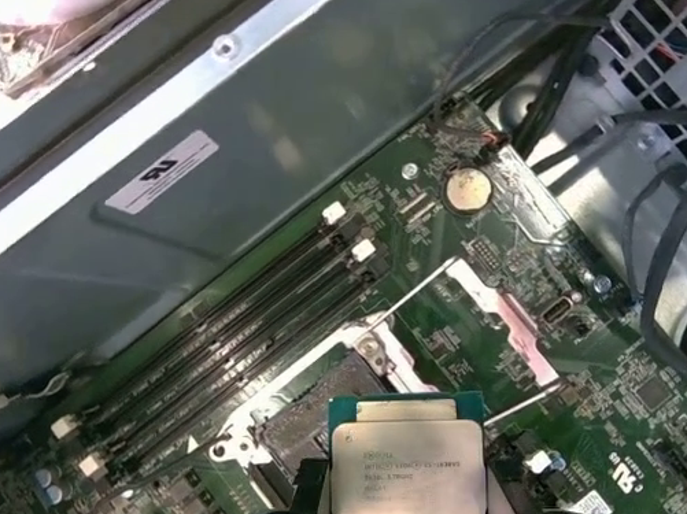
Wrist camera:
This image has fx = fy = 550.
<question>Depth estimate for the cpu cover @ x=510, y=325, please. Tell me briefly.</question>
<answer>0.240 m, roughly.</answer>
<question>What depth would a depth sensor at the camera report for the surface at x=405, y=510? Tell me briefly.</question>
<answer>Roughly 0.149 m from the viewpoint.</answer>
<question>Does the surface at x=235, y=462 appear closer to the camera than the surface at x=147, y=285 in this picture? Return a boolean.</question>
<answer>False</answer>
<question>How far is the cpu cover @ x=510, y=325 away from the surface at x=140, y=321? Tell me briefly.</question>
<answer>approx 0.166 m</answer>
